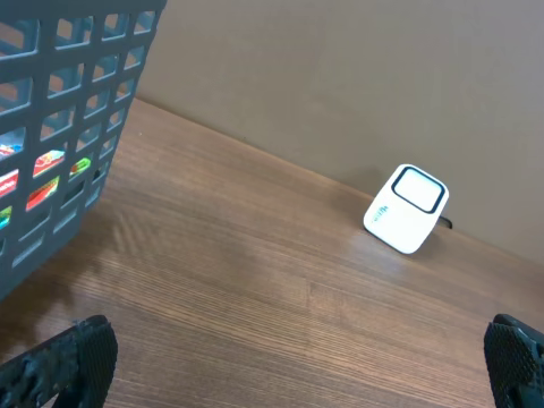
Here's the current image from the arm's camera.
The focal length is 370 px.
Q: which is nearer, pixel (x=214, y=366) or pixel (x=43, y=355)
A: Pixel (x=43, y=355)
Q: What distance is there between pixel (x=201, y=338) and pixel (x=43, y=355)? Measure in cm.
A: 22.6 cm
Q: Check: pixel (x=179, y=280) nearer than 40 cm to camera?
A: Yes
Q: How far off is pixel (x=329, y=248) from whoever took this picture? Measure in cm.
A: 45.6 cm
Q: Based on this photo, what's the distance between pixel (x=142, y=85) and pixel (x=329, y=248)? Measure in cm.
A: 39.6 cm
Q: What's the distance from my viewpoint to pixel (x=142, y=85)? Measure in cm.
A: 60.2 cm
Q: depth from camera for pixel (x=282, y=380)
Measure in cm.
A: 28.3 cm
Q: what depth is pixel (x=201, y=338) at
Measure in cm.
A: 28.9 cm
